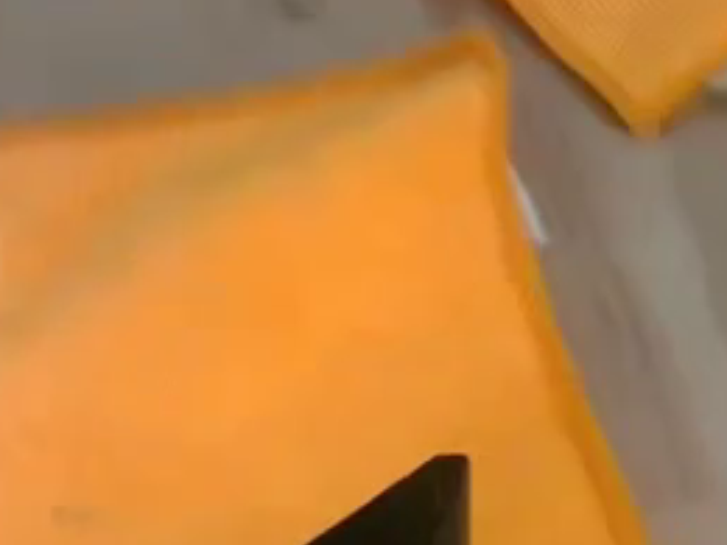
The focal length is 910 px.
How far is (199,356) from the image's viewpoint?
18.2 centimetres

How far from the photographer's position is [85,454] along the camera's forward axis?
175 millimetres

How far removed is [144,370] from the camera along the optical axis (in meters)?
0.182

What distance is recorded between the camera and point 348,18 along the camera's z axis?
22.1 centimetres

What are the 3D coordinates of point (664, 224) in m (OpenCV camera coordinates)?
(0.065, -0.011, 0.191)

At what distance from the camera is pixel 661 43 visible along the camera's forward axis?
0.676ft

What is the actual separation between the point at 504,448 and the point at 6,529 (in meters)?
0.088

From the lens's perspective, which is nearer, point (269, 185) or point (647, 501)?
point (647, 501)

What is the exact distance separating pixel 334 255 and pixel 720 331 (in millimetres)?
81

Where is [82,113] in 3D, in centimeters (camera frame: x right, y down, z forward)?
(-5.8, -3.3, 21.1)

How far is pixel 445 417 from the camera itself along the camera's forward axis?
172mm

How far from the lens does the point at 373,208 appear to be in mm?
193

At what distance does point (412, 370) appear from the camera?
0.177 metres

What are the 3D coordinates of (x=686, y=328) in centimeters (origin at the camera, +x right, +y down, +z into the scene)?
(6.7, 1.1, 17.9)

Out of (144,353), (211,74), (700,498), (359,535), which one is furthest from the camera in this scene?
(211,74)

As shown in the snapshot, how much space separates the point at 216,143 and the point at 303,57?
0.097ft

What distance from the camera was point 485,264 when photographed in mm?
186

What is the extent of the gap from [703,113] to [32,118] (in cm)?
14.7

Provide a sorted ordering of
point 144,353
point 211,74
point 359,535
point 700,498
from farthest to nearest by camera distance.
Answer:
point 211,74 → point 144,353 → point 700,498 → point 359,535

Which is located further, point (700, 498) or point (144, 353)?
point (144, 353)

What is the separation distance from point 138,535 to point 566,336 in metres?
0.087

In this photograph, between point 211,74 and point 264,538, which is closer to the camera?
point 264,538
